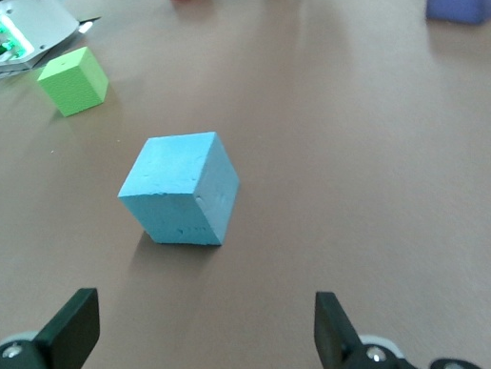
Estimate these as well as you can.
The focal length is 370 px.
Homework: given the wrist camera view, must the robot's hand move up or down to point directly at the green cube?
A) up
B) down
A

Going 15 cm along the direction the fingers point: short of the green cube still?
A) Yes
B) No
A

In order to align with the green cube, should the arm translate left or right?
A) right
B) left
B

